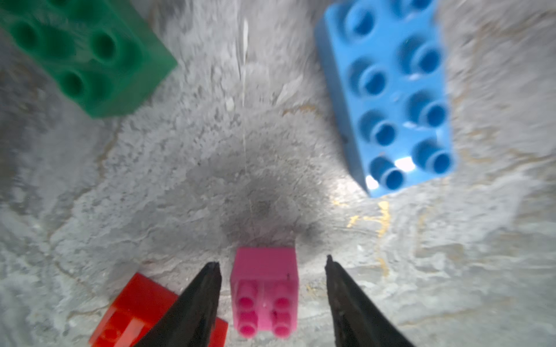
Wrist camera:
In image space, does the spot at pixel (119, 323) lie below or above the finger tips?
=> below
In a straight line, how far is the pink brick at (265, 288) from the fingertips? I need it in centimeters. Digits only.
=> 1.0
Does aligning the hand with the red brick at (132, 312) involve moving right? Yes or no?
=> no
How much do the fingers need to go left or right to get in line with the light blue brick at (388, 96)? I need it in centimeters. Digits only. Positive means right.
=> +3.8
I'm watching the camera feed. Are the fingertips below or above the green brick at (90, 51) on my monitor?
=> below
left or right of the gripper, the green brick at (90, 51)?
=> left
